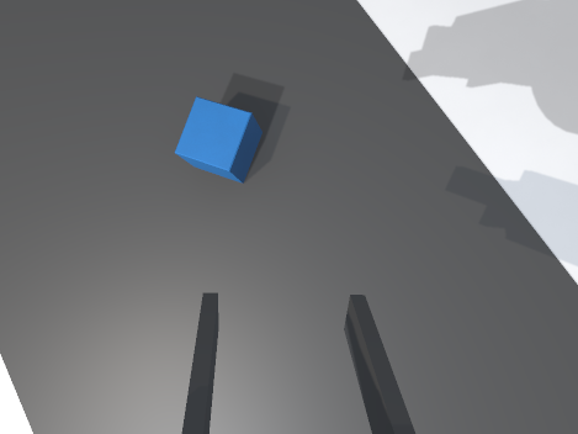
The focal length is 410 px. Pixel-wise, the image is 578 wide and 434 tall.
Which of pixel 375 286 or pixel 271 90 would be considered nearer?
pixel 375 286

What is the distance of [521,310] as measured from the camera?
9.95 inches

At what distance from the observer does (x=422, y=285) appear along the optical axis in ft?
0.854

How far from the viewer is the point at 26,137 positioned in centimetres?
30.6

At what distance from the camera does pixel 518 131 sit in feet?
0.873

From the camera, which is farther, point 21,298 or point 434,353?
point 21,298

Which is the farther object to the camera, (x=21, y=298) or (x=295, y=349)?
(x=21, y=298)

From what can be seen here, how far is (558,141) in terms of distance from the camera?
263 millimetres

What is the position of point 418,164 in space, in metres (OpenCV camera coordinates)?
(0.081, -0.033, 0.270)

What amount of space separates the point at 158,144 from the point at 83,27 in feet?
0.394

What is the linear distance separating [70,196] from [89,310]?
0.085 meters

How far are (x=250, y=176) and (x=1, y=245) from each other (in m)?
0.201

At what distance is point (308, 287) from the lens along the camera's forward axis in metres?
0.268

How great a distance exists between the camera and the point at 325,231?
10.67 inches

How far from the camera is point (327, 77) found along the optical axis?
0.930 ft

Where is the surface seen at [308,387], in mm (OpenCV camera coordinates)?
(12, 107, 260)

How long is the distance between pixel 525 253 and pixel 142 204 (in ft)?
0.812

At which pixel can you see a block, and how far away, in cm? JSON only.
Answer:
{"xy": [219, 139], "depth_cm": 24.7}
